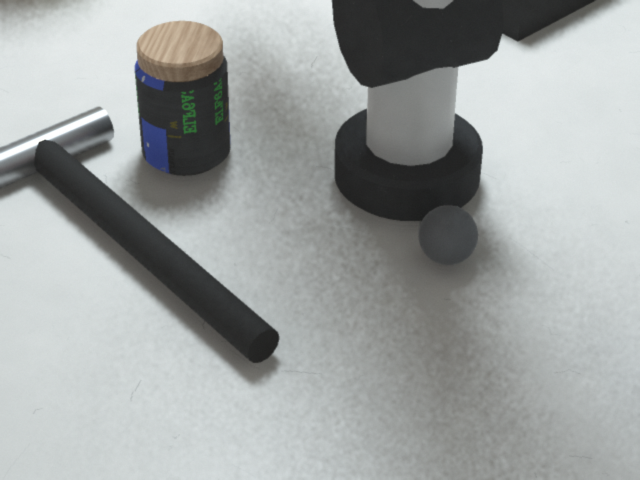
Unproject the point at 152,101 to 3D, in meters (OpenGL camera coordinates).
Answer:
(-0.116, 0.096, -1.008)

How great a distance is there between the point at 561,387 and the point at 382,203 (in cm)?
19.3

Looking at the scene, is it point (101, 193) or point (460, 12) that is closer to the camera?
point (460, 12)

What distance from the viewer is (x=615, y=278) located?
96.6cm

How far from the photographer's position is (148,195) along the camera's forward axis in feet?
3.384

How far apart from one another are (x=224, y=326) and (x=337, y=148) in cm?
18.4

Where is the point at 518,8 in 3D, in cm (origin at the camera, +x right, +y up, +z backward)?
(16.1, 18.7, -117.6)

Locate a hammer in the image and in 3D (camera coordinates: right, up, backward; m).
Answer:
(132, 227), at (-0.124, 0.008, -0.965)

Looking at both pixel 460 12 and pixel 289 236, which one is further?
pixel 289 236

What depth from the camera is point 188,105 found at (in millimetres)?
1004

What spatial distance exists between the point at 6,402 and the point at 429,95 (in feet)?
1.112

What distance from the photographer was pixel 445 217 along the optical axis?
3.123 ft

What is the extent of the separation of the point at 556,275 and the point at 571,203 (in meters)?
0.080

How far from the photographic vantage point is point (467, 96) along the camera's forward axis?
113.1cm

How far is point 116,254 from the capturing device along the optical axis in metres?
0.981

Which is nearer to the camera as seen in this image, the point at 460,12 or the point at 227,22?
the point at 460,12

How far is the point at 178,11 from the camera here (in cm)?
122.7

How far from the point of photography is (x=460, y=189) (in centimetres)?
100.4
